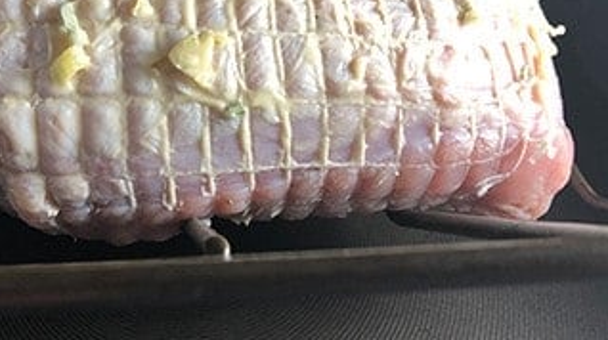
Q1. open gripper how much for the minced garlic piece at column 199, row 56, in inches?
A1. Maybe 0.6in.

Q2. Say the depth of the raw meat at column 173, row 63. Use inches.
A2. That's 25.5in.

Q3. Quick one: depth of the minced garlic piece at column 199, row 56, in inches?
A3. The depth is 25.4in.

